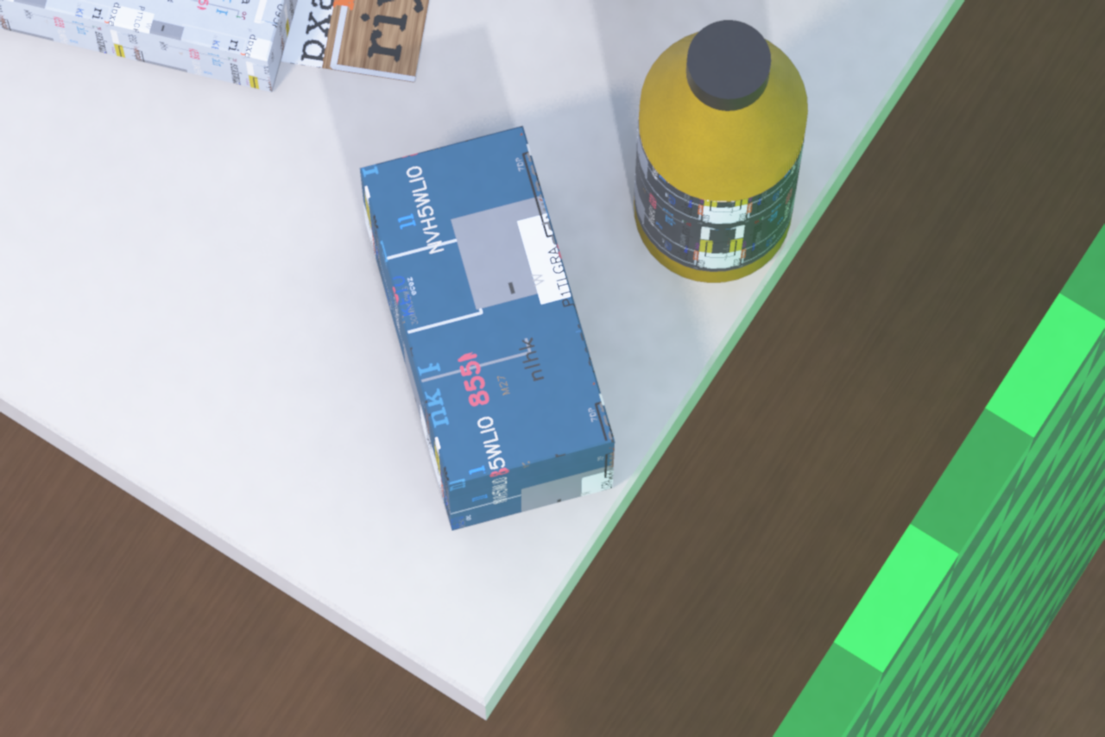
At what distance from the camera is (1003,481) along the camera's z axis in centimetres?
170.8

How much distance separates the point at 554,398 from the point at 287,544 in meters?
0.128

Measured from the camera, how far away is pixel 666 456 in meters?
2.787

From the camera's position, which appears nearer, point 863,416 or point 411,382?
point 411,382

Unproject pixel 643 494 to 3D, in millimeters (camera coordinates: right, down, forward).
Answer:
(52, 72, 2781)

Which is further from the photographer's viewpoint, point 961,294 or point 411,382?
point 961,294

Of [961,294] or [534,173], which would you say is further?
[961,294]

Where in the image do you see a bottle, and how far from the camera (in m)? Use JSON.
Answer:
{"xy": [718, 153], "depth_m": 1.756}

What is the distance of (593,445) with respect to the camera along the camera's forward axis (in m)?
1.791

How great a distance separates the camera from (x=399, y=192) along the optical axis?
71.58 inches

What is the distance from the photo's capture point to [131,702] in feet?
9.010

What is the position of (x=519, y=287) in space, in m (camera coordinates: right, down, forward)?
(-0.012, -0.030, 1.808)

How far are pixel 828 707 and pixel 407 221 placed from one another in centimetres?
26.3

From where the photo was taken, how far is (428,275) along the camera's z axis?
180.9cm

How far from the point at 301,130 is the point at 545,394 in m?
0.173

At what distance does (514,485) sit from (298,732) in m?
0.952

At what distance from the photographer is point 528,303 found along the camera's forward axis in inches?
71.10

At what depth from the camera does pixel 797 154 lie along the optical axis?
1783 mm
